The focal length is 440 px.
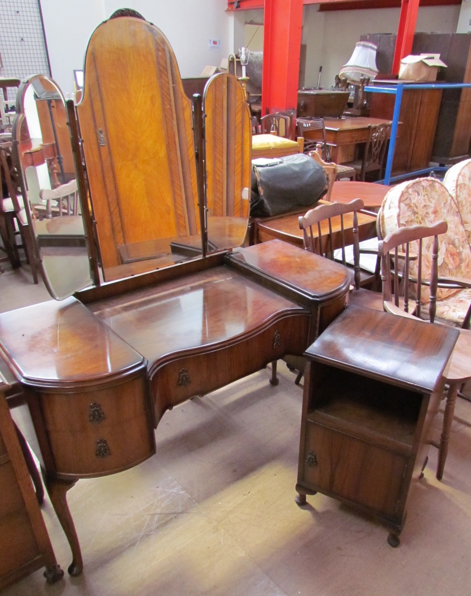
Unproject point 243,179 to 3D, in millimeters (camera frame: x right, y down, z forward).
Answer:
(33, -500, 1861)

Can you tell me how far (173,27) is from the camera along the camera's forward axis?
717 cm

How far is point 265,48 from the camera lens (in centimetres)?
539

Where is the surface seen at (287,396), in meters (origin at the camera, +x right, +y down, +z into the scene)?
(0.27, 0.51, 2.30)

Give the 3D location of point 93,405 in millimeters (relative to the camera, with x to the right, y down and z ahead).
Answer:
(-374, 283, 1160)

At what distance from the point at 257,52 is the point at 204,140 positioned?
7.23 m

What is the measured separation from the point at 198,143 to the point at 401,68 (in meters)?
5.91

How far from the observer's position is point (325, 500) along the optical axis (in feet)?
5.71

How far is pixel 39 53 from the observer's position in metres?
5.87

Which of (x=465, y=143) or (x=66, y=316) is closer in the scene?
(x=66, y=316)

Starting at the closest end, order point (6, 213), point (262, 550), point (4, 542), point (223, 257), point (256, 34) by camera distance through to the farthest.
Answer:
point (4, 542)
point (262, 550)
point (223, 257)
point (6, 213)
point (256, 34)

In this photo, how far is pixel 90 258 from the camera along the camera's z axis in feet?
4.88

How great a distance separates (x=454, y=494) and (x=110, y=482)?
1.39 m

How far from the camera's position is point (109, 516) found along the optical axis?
5.45 ft

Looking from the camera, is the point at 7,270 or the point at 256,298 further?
the point at 7,270

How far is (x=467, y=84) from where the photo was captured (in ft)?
19.7

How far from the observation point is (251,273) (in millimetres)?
1752

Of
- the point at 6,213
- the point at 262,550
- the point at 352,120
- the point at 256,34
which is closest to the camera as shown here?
the point at 262,550

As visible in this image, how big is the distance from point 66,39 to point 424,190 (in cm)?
576

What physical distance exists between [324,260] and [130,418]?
102 centimetres

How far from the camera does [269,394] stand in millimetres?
2318

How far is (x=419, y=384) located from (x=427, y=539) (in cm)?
71

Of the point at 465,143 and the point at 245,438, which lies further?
the point at 465,143
